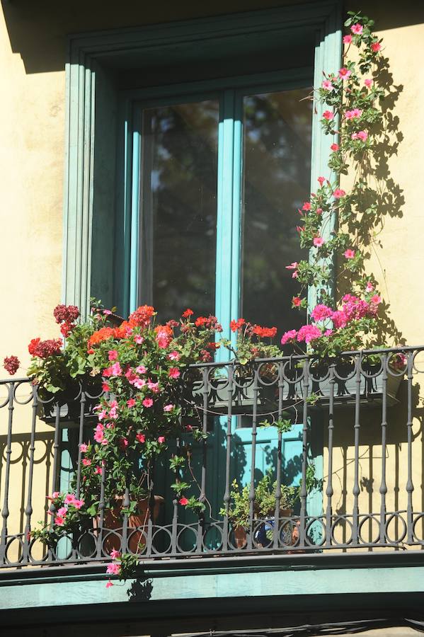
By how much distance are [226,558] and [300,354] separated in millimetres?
2043

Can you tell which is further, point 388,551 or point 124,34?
point 124,34

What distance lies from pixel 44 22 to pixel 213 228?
79.8 inches

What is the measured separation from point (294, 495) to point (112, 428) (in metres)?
1.36

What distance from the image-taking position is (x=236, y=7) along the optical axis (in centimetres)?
1978

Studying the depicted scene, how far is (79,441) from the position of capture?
17.7 metres

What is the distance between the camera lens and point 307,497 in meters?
18.2

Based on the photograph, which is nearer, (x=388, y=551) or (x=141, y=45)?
(x=388, y=551)

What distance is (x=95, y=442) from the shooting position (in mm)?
18859

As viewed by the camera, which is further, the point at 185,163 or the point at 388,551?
the point at 185,163

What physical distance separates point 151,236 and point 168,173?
478 mm

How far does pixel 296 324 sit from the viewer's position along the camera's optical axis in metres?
19.2

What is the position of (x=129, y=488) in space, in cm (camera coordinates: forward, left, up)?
(1742, 49, -101)

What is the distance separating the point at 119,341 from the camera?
711 inches

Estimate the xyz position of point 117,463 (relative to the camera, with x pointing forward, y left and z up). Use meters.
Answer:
(17.48, 0.56, -0.87)

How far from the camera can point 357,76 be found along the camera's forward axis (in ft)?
61.8

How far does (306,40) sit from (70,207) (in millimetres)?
1965

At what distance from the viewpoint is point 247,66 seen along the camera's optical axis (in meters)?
20.2

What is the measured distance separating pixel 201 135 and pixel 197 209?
542mm

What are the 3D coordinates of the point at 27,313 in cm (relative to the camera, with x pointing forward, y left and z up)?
(1984, 126, 4)

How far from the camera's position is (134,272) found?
20.3 meters
